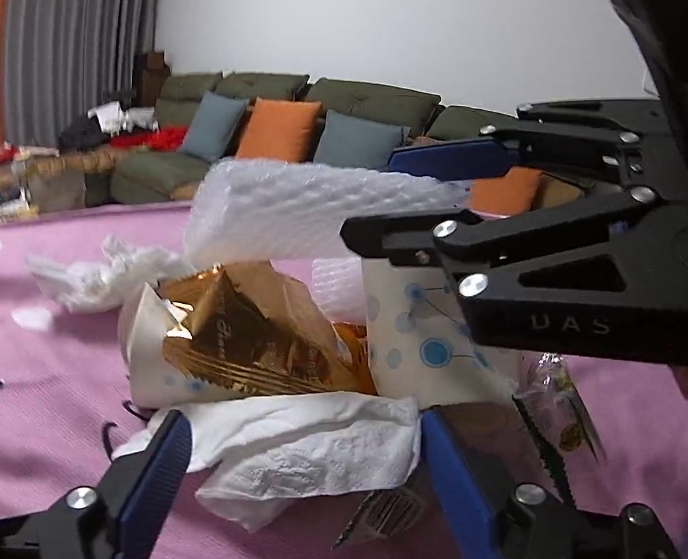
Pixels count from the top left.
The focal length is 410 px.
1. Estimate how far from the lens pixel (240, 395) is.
0.12 metres
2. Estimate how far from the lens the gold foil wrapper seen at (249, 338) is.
0.13 metres
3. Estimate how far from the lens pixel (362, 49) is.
1.94 metres
